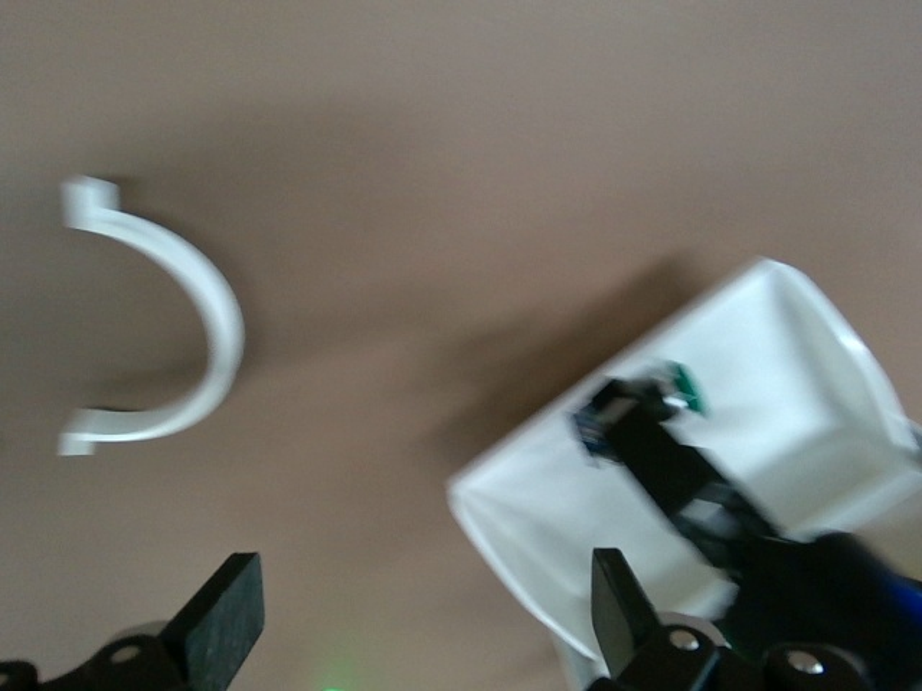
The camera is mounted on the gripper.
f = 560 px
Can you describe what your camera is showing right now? A white curved piece lies on a brownish surface to the left, with an open white container on the right, a black mechanical arm reaching over it, and black gripper fingers along the bottom edge.
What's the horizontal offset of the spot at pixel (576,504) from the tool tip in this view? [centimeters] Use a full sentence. Centering the tool tip on the spot at pixel (576,504) calls for a sideways translation of 10.9cm to the right.
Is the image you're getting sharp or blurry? It's rather blurry, with soft edges on most things in view.
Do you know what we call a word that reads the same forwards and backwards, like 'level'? A word that reads the same in both directions is called a palindrome.
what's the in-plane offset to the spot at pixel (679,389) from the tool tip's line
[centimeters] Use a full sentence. To aim the arm at the spot at pixel (679,389), jog it 14.2cm to the right and 2.3cm up.
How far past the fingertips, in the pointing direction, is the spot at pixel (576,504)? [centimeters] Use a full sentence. Only counting the approach direction, the spot at pixel (576,504) is forward of the fingertip plane by 32.5cm.
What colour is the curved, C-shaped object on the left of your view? White
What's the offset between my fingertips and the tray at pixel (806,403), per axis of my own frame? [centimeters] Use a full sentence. My fingers reach the tray at pixel (806,403) once I move 26.5cm to the right, 0.1cm up and 25.2cm forward.
